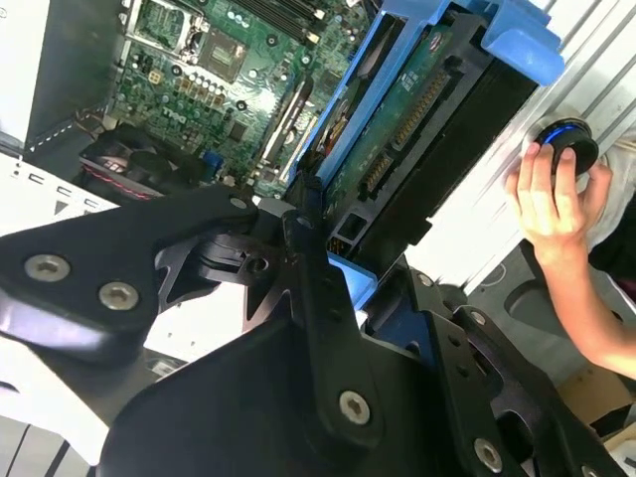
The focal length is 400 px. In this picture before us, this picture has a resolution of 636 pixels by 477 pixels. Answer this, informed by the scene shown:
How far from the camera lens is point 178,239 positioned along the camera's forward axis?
3.47 inches

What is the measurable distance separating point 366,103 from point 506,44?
0.179ft

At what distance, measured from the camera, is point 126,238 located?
7.9 cm

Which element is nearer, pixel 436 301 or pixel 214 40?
pixel 436 301

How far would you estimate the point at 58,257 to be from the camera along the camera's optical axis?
0.222ft

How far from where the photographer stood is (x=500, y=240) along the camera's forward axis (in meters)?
0.546

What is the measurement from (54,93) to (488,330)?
36.1 cm

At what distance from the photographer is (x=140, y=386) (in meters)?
0.065

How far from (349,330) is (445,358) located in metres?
0.024

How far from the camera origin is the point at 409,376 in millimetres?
85

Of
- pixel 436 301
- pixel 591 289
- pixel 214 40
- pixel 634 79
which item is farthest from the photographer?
pixel 591 289

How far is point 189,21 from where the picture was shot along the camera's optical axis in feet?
1.246

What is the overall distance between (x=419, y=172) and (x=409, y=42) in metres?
0.044

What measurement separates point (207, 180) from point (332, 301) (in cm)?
39.0

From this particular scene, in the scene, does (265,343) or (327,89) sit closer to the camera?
(265,343)

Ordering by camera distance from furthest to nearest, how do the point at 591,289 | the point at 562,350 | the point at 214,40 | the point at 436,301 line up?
the point at 562,350, the point at 591,289, the point at 214,40, the point at 436,301

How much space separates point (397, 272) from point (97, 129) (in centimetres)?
38.2

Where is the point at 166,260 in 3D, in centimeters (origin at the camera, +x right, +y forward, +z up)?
(-3.5, 9.1, -0.6)

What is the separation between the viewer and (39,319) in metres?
0.060

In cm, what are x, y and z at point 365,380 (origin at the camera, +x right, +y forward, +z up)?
(0.9, 7.0, -2.5)

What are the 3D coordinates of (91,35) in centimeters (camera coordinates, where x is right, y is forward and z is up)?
(-19.1, 33.2, 17.2)

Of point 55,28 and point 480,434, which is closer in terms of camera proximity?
point 480,434

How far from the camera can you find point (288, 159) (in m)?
0.454
